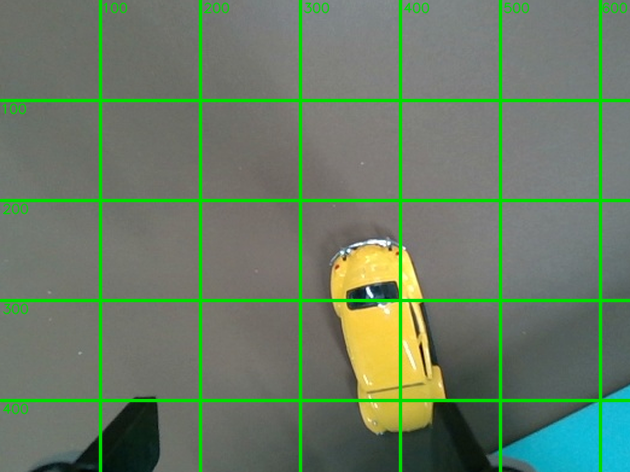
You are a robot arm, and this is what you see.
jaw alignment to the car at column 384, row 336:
3.8 cm to the right, 0.5 cm up
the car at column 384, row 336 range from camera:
23.1 cm
